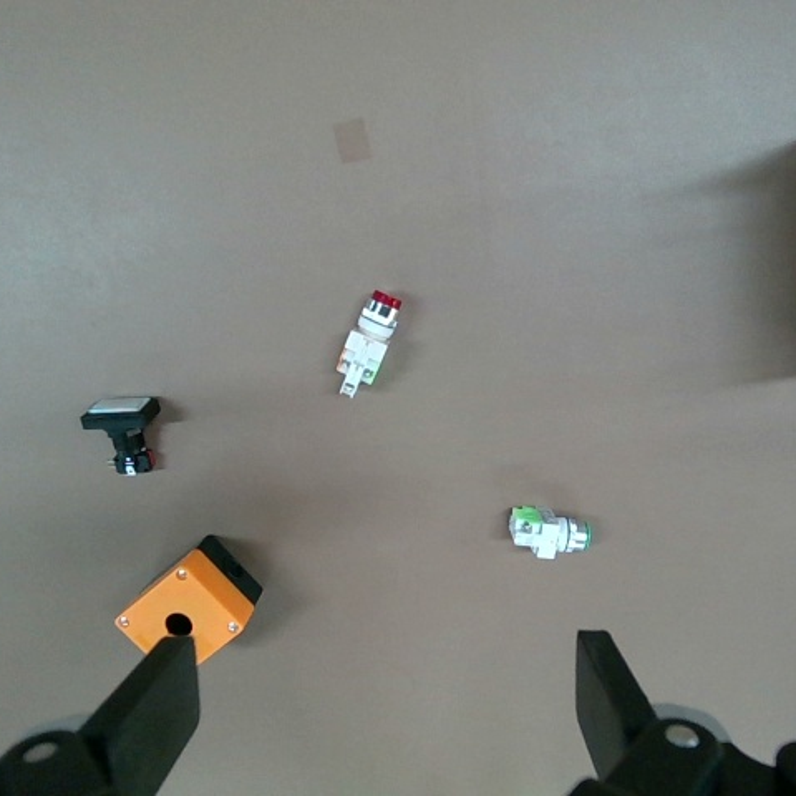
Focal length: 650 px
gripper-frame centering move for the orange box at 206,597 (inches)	7 to the left / 5 down
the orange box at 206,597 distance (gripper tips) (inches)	15
